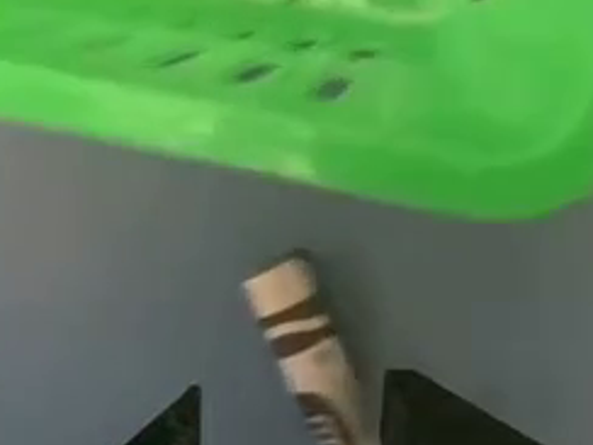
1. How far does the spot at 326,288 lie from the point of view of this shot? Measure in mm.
In this image, the depth of the spot at 326,288 is roughly 117 mm.
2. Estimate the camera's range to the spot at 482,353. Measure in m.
The camera sees the spot at 482,353 at a depth of 0.115 m.
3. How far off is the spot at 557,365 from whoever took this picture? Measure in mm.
From the lens, the spot at 557,365 is about 114 mm away.
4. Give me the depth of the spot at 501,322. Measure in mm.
Looking through the camera, the spot at 501,322 is about 114 mm away.
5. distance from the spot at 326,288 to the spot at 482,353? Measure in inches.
Taking depth into account, the spot at 326,288 and the spot at 482,353 are 0.9 in apart.
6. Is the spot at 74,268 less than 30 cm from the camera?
Yep
